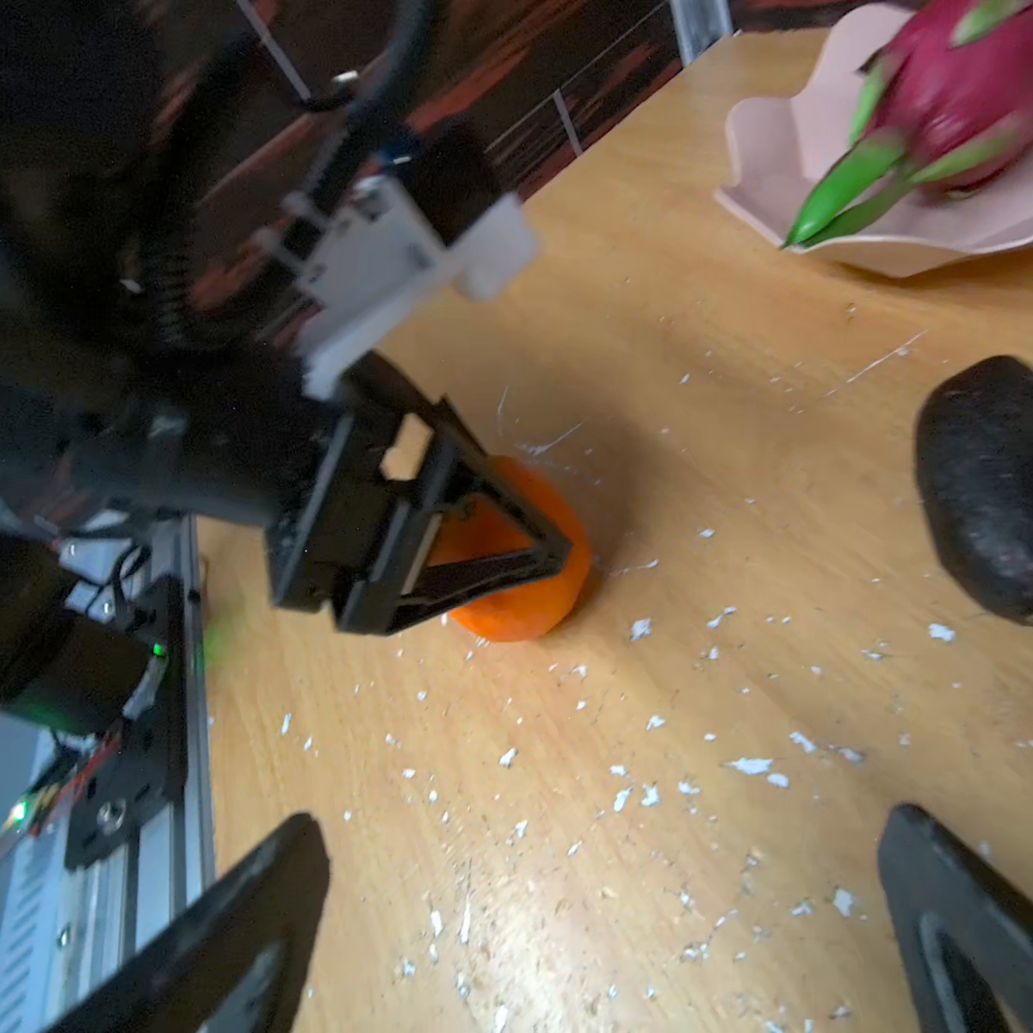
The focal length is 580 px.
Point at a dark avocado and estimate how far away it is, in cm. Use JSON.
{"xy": [996, 439], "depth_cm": 19.4}
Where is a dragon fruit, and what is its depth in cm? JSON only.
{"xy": [979, 73], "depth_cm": 26.2}
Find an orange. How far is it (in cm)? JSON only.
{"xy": [514, 615], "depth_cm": 24.5}
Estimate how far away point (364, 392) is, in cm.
17.7
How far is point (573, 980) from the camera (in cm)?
19.7
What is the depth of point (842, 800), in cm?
19.2
